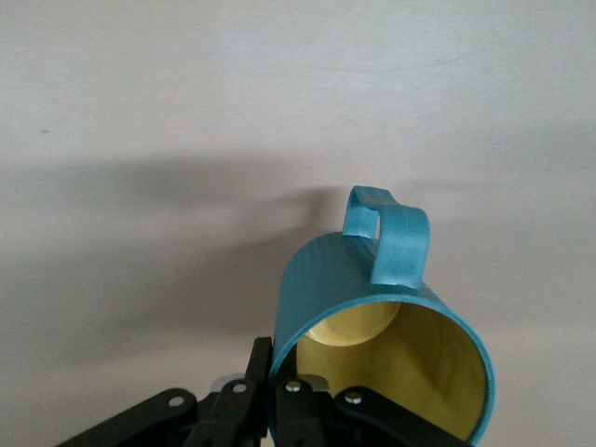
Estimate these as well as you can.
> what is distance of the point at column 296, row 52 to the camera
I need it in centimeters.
21.3 cm
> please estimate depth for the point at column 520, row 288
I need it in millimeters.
262 mm
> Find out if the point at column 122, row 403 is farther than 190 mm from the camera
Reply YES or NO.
YES
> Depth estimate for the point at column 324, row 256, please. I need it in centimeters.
16.5 cm
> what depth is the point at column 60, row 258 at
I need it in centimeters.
24.0 cm
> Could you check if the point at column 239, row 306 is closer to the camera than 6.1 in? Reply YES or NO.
NO
